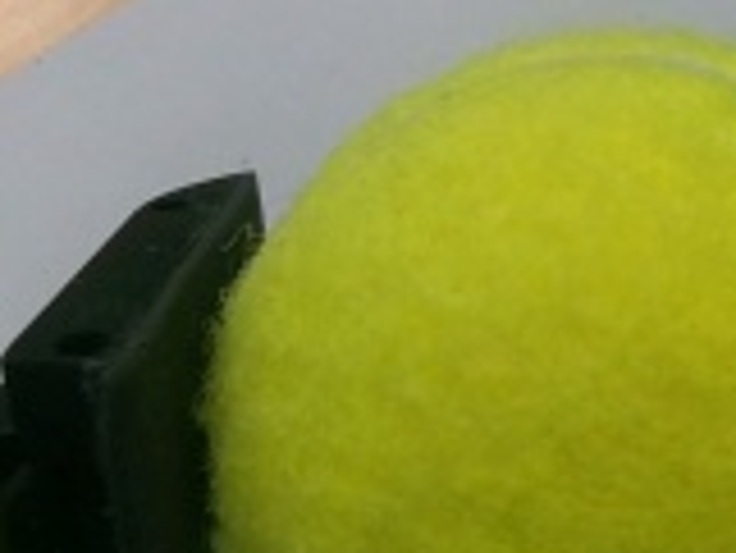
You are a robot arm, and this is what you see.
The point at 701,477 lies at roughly 2.6 inches from the camera.
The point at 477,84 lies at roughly 3.3 inches from the camera.
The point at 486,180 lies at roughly 3.0 inches from the camera.
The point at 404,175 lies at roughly 3.2 inches from the camera.
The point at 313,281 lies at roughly 3.3 inches from the camera.
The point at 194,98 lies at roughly 11.6 inches from the camera.
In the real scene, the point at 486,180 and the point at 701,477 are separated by 1.1 inches, point to point.
